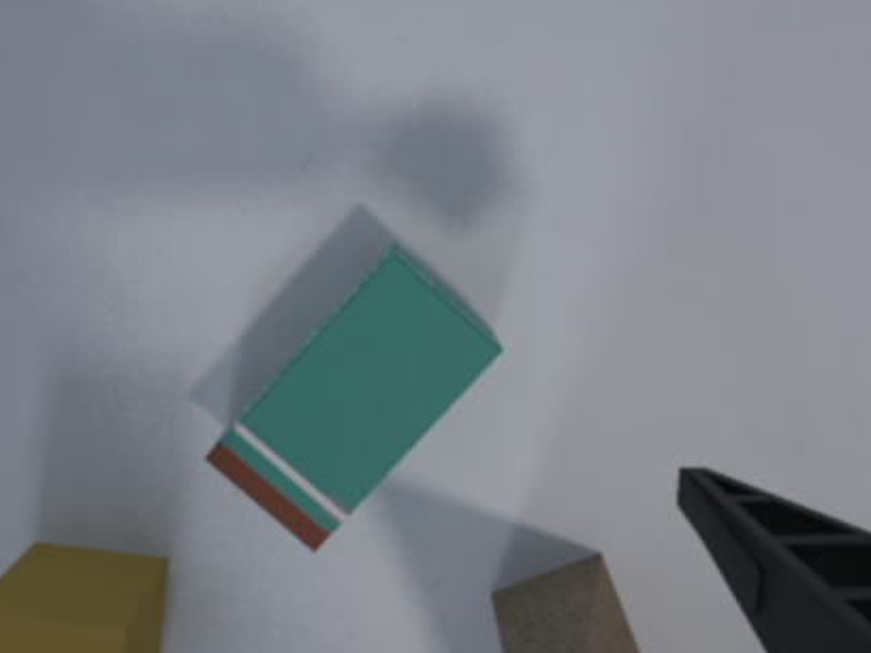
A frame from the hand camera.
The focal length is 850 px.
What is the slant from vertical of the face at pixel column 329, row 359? ~90 deg
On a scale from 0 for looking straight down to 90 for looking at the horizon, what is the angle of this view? ~10 deg
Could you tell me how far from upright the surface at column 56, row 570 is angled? ~0 deg
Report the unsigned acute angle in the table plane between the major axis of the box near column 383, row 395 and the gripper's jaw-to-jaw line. ~47 deg
